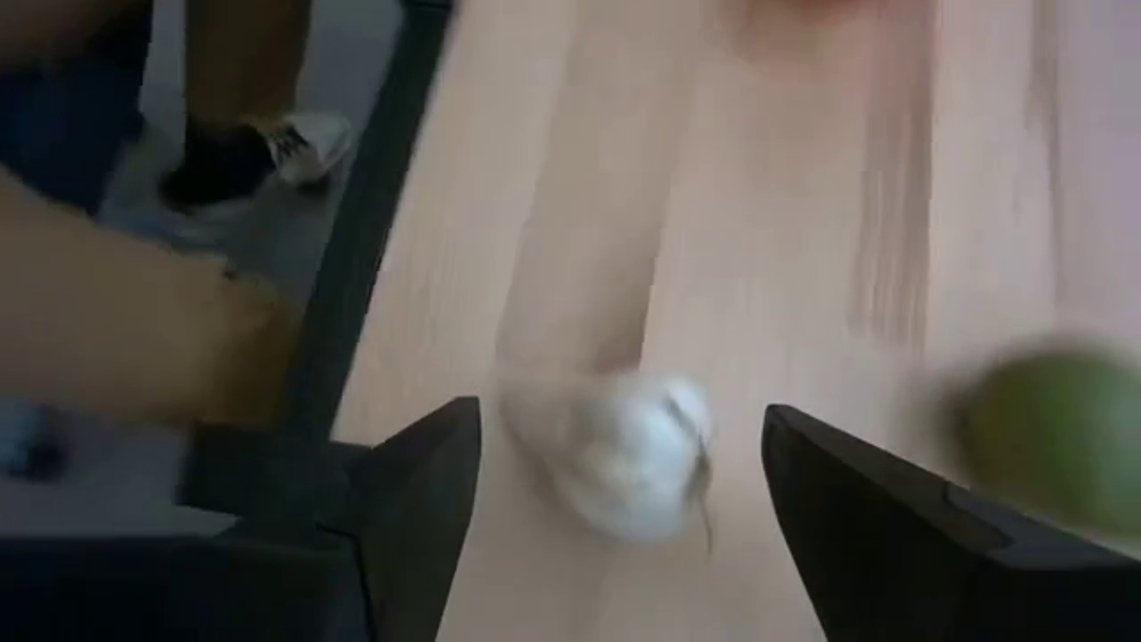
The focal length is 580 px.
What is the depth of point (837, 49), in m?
0.223
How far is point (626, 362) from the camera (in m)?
0.192
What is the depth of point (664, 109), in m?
0.216
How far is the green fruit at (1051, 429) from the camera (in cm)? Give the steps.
Real span ≈ 4.4 cm
Edge pixels: (1051, 352), (1051, 512)
Span in the image = 512 - 352 = 160 px
Distance = focal length · real span / span in the image = 580 · 4.4 / 160 = 15.9 cm
